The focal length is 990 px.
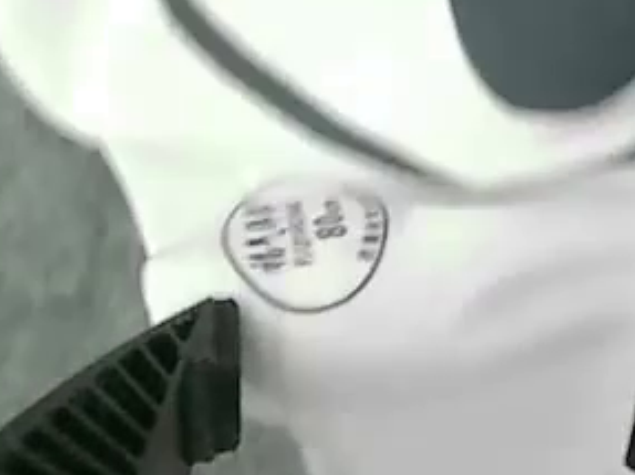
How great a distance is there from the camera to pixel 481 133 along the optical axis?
157 millimetres

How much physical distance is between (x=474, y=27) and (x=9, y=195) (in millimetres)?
78

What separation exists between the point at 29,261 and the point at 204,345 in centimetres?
5.1

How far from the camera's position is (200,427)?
119 mm

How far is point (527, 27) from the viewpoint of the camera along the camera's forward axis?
0.16 meters

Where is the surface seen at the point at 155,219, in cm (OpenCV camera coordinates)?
(-2.4, -0.3, 15.1)

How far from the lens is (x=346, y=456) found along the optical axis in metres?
0.17

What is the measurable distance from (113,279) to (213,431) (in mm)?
49

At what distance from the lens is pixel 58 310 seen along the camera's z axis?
0.16 meters

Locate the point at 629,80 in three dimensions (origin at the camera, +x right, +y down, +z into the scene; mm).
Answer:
(51, -26, 161)

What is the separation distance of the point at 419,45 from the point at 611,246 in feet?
0.14

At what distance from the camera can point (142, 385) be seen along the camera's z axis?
0.381 ft

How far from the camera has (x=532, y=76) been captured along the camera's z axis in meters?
0.16

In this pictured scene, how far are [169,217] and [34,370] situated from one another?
0.04 meters

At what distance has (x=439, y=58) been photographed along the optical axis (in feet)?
0.51

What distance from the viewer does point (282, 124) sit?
0.500 feet

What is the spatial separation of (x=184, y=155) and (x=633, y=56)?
0.07m

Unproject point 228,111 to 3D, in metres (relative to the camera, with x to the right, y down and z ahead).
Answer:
(-0.014, -0.019, 0.151)
